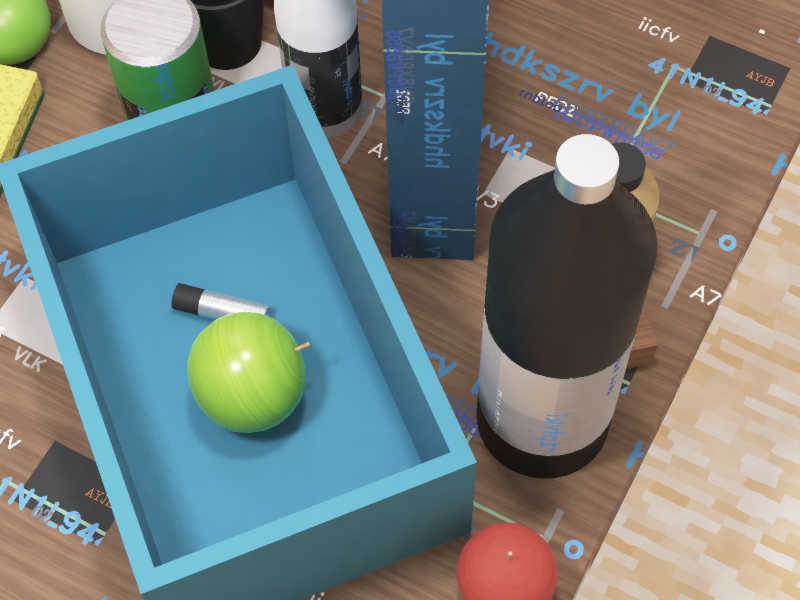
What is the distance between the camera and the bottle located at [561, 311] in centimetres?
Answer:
78.4 cm.
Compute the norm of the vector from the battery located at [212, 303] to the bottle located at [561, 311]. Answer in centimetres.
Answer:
32.3 cm.
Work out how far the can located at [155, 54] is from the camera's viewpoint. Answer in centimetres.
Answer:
100.1 cm.
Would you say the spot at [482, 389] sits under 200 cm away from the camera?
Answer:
Yes.
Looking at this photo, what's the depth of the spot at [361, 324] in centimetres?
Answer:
103.5 cm.
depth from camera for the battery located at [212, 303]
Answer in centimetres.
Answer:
103.0 cm.
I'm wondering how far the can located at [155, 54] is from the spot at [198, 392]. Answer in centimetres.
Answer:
22.5 cm.
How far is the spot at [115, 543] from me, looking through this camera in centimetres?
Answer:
97.4 cm.
